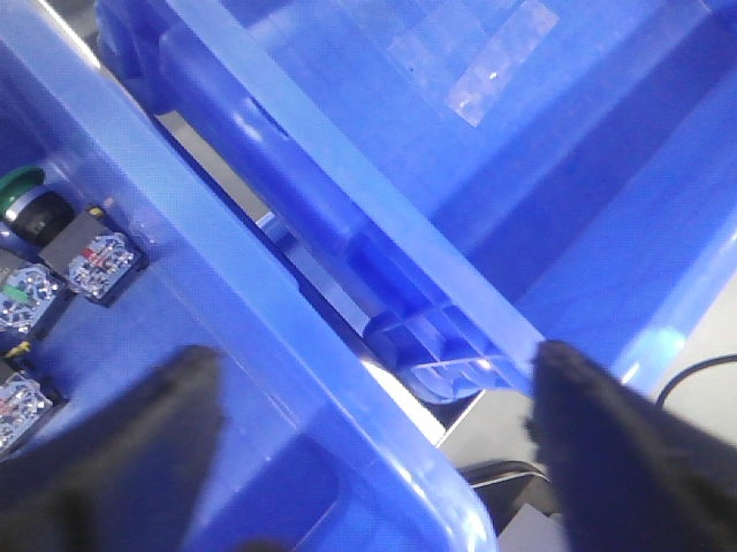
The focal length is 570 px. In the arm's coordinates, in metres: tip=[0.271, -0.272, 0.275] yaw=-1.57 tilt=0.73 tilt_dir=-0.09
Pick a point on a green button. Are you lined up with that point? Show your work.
Green button: pixel (23, 190)
Going straight down, the gripper lands at: (331, 446)
Offset right in the image ≈ -0.169 m
Offset up in the image ≈ 0.127 m
Image right, in the arm's axes = (cos(yaw), sin(yaw)) = (cos(-1.57), sin(-1.57)) = (0.001, -1.000)
Image up, in the arm's axes = (-sin(yaw), cos(yaw)) = (1.000, 0.001)
Move = offset right × image right + offset up × image up = -0.169 × (0.001, -1.000) + 0.127 × (1.000, 0.001) = (0.127, 0.169) m
New position = tip + move = (0.271, -0.272) + (0.127, 0.169) = (0.398, -0.103) m
Length of the move = √(0.127² + 0.169²) = 0.211 m
Lined up (within 0.02 m)? 0.211 ≥ 0.02, so no
